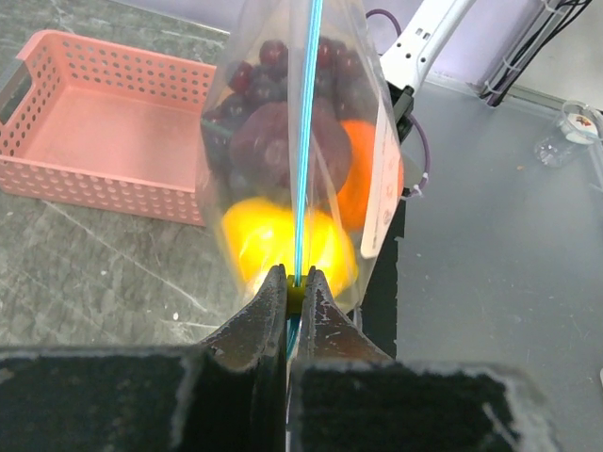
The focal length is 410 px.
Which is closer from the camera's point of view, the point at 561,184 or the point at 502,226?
the point at 502,226

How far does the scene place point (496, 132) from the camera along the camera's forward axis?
0.727m

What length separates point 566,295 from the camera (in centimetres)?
56.3

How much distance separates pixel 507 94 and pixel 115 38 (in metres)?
0.729

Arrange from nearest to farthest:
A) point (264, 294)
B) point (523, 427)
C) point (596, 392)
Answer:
1. point (523, 427)
2. point (264, 294)
3. point (596, 392)

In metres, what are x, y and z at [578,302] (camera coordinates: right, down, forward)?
(0.396, 0.110, 0.561)

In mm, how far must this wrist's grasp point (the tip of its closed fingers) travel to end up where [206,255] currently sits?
360

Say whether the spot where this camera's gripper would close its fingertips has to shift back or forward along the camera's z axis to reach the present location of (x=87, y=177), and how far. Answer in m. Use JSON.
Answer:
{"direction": "forward", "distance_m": 0.282}

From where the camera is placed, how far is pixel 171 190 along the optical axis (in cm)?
43.8

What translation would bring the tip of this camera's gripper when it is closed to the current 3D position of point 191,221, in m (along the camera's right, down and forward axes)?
(-0.133, -0.024, 0.349)

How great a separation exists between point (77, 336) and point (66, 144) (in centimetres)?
25.8

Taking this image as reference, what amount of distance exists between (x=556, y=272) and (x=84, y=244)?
635mm

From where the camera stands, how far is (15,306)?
0.420m

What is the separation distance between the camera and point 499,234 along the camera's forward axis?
0.599m

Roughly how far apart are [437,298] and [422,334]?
0.186ft

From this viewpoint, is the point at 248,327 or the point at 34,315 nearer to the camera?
the point at 248,327

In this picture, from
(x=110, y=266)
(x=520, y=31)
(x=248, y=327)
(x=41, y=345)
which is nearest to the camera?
(x=248, y=327)

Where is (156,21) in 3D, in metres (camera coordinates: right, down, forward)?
(-0.247, -0.351, 0.704)

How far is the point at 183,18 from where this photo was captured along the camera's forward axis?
0.722 m

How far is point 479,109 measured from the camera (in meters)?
0.753

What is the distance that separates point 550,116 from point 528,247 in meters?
0.360

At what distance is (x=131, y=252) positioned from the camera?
475mm

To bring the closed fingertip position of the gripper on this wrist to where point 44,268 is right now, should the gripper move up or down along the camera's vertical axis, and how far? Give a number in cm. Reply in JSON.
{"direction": "down", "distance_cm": 2.8}

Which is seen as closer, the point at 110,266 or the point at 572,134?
the point at 110,266

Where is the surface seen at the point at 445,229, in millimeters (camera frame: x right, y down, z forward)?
(208, 5, 580)

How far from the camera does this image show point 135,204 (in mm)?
475

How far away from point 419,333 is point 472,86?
54.0 cm
